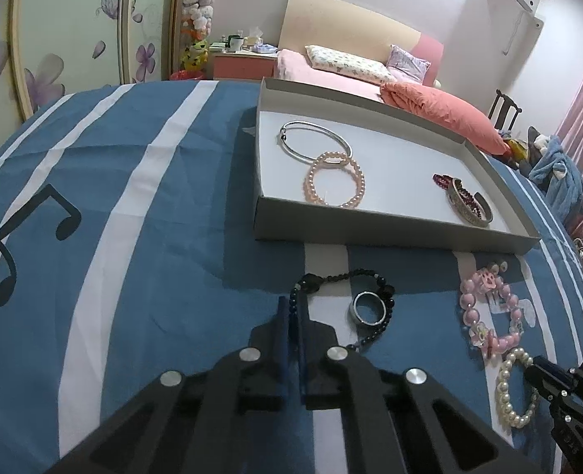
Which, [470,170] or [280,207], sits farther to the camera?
[470,170]

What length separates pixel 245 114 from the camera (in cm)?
24.9

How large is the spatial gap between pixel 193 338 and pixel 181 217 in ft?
0.253

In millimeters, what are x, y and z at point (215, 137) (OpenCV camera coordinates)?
(-69, -91, 212)

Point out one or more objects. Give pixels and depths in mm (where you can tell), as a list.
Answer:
- black beaded bracelet (349, 298)
- pale pink pearl bracelet (334, 178)
- metal cuff (469, 203)
- silver metal ring (367, 308)
- dark red bead bracelet (444, 178)
- shallow grey cardboard tray (376, 230): 149 mm

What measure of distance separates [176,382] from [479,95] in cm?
334.1

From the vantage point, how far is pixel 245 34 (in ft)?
5.004

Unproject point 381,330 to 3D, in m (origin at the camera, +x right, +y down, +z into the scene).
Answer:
(0.051, 0.052, 0.129)

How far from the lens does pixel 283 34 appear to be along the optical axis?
153.7 centimetres

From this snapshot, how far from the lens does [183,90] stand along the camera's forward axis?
0.895 ft

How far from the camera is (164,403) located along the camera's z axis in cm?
5.2

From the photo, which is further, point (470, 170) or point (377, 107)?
point (470, 170)

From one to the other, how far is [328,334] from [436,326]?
96 mm

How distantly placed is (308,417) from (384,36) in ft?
7.966

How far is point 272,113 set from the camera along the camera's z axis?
0.258m

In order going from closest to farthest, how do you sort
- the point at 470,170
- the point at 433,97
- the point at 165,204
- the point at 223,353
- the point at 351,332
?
the point at 223,353
the point at 351,332
the point at 165,204
the point at 470,170
the point at 433,97

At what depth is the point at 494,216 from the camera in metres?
0.247

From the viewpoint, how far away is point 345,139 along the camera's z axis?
25.5 cm
